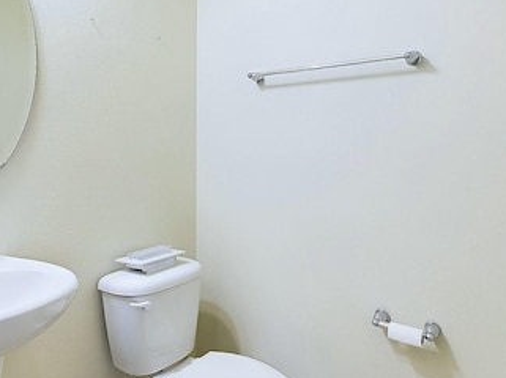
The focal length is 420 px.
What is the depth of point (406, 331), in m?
1.30
